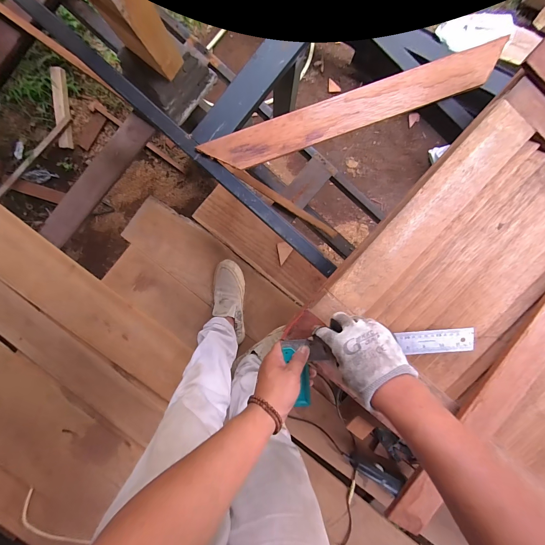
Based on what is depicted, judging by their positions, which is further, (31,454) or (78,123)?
(78,123)

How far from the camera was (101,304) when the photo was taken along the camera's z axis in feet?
3.059

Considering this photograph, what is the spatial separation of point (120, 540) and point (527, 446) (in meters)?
0.638

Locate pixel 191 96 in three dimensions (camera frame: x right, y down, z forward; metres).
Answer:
(-0.235, -0.508, 0.827)

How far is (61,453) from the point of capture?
1039 mm

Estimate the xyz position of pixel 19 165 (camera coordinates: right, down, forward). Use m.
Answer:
(-1.394, -0.590, 1.576)

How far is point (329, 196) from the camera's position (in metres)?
1.595

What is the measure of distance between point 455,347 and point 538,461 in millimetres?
284

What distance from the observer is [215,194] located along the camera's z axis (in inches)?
35.50

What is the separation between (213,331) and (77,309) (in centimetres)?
48.3

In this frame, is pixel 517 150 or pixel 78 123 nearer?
pixel 517 150

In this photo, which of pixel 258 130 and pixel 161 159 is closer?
pixel 258 130

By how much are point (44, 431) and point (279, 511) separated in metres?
1.033

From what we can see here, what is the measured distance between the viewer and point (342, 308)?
0.463 metres

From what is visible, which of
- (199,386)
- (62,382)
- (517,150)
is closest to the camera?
(517,150)

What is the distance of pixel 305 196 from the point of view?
36.02 inches

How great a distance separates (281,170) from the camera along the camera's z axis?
1554 millimetres

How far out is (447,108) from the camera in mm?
517

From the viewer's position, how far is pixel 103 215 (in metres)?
1.654

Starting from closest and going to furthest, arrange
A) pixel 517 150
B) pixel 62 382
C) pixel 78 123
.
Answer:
pixel 517 150, pixel 62 382, pixel 78 123

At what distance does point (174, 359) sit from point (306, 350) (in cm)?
68.1

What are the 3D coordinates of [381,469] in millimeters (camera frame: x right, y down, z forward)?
(385, 695, 1012)

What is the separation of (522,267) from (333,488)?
1024 millimetres
